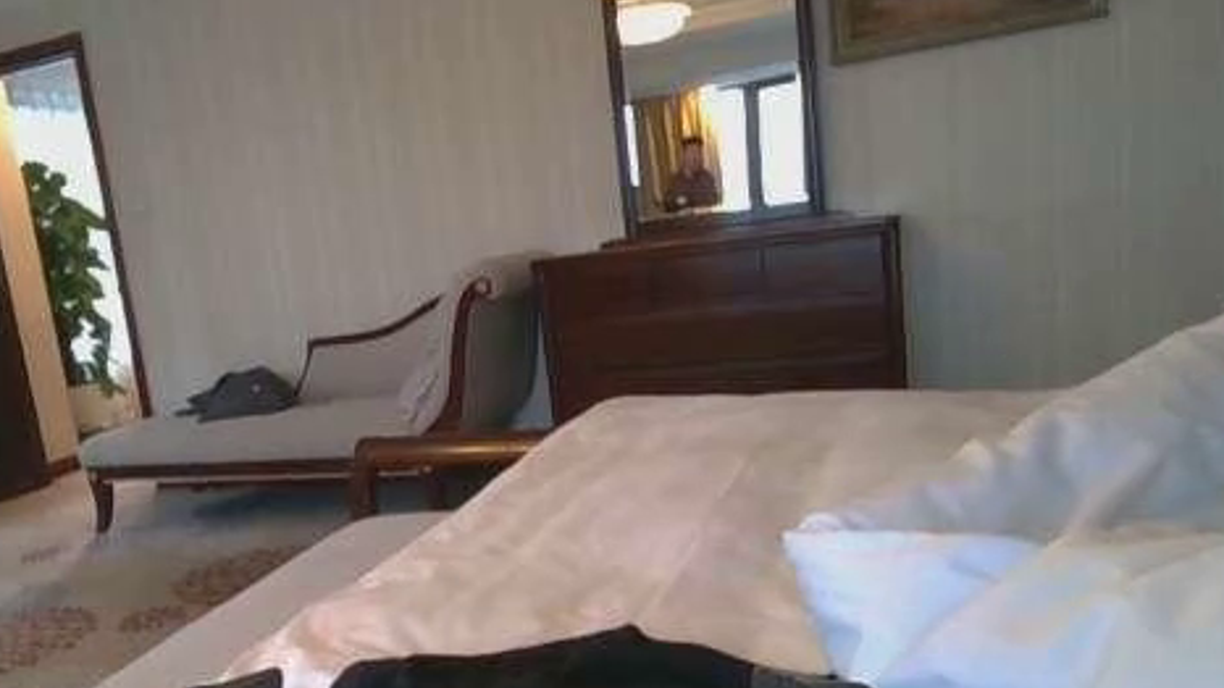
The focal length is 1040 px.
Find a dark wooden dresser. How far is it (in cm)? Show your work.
Pixel: (789, 305)
Edges: (545, 333), (903, 298)
Size in the image = sqrt((903 - 545)^2 + (333 - 298)^2) = 360 px
Actual size: about 107.7 cm
Depth = focal length * actual size / size in the image = 1040 * 107.7 / 360 = 311.1 cm
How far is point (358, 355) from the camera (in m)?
4.019
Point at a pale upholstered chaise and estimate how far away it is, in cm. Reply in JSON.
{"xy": [445, 371], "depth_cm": 329.1}
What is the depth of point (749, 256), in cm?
309.1
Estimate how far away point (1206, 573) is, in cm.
39.2
